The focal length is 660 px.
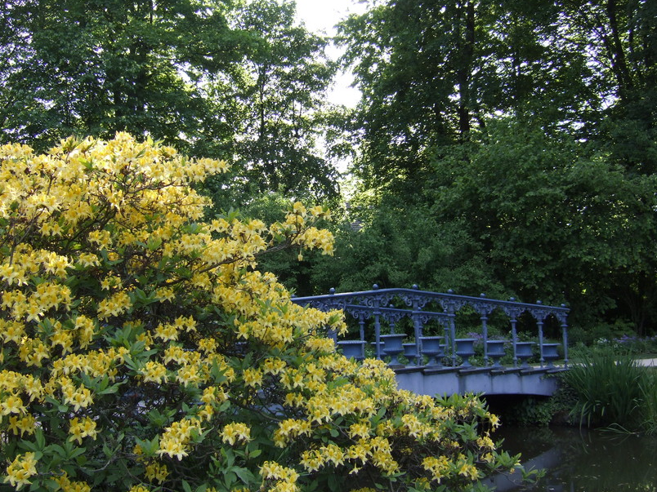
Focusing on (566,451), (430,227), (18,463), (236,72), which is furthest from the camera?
(236,72)

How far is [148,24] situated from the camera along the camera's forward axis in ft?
55.2

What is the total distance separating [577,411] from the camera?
10.4m

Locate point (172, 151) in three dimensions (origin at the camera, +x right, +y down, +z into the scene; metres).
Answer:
(-0.70, -0.42, 2.89)

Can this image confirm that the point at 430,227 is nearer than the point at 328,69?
Yes

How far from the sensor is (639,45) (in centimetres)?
1833

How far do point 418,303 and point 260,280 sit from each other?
5.44m

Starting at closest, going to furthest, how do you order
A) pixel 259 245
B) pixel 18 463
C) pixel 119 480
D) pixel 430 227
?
pixel 18 463, pixel 119 480, pixel 259 245, pixel 430 227

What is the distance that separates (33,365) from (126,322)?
378 mm

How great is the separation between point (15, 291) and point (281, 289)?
144 centimetres

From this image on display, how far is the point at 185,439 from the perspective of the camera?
226cm

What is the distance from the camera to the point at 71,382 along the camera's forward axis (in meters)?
2.23

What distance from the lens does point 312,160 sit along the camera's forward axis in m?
25.3

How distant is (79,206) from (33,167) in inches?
10.8

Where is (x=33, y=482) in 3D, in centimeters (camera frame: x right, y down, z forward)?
(-93, 75, 203)

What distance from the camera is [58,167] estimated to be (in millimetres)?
2671

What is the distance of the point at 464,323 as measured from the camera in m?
13.9

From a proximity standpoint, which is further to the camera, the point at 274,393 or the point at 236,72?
the point at 236,72

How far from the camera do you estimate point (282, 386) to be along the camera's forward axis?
9.48 ft

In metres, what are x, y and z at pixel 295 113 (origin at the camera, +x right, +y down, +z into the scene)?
(-1.33, -5.34, 26.26)

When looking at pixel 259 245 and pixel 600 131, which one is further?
pixel 600 131

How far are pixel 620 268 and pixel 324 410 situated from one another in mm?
15865

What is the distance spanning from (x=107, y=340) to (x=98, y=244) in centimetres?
46
